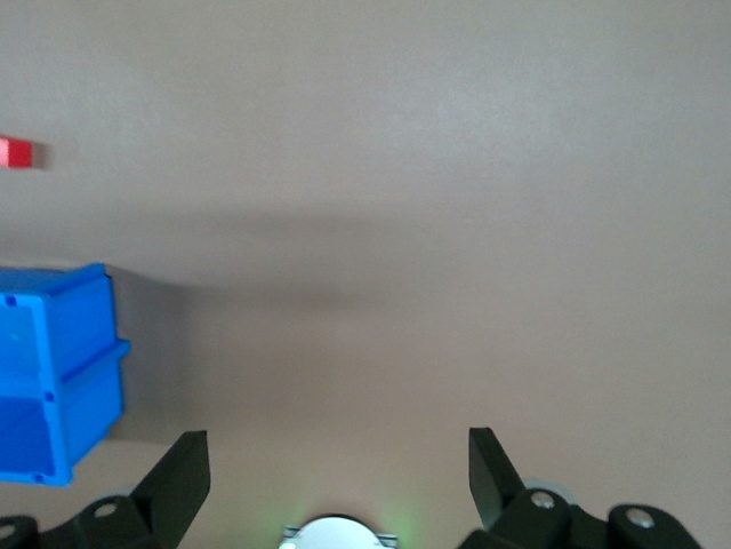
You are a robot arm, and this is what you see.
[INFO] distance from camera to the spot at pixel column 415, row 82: 53.2 centimetres
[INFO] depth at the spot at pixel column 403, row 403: 64.9 centimetres
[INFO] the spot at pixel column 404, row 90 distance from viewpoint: 53.5 centimetres
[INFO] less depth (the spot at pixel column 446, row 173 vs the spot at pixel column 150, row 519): the spot at pixel column 150, row 519
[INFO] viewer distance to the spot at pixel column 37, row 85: 56.9 centimetres
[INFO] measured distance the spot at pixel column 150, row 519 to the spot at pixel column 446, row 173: 50.9 centimetres
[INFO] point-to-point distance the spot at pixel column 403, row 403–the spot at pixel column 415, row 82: 43.5 centimetres
